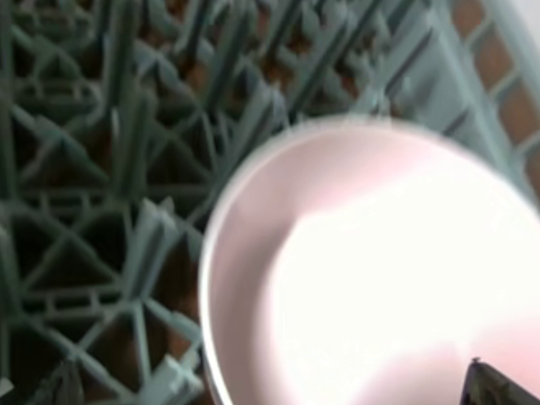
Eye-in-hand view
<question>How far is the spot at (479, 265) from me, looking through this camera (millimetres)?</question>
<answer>The depth is 188 mm.</answer>
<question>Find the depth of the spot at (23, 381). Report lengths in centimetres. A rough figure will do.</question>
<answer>About 21 cm from the camera.</answer>
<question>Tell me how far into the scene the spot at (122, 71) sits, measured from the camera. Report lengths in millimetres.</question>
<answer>The spot at (122, 71) sits about 263 mm away.</answer>
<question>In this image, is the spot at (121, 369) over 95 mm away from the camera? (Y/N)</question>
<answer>Y</answer>
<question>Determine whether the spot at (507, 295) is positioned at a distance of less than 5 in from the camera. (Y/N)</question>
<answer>N</answer>
